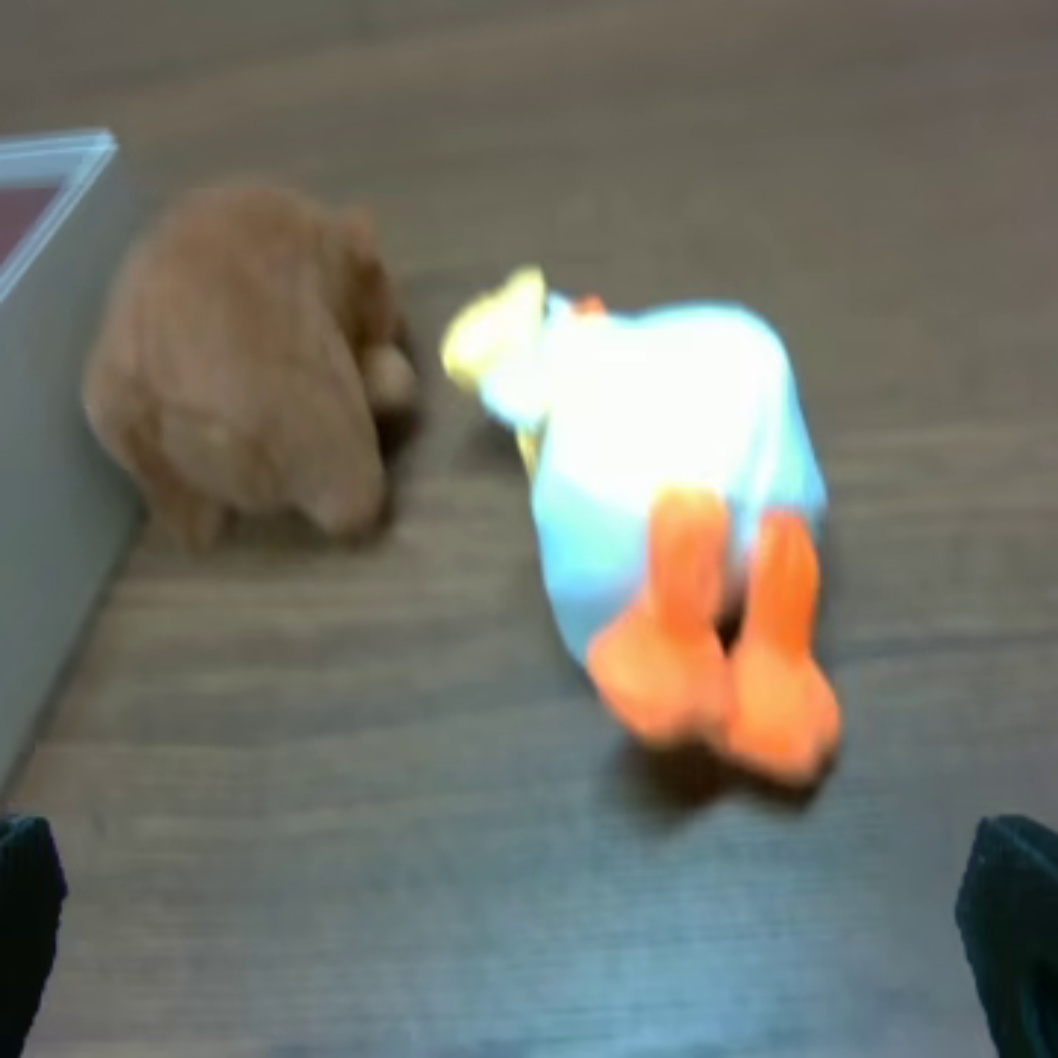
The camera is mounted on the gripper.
Q1. If the brown soft toy and the duck traded places in a tray, with the brown soft toy moving to where the duck is, which way in the image would the brown soft toy move, right or left?
A1. right

Q2. Held up as a printed transparency and seen from its printed side, which side of the brown soft toy would the duck be on, right or left?
A2. right

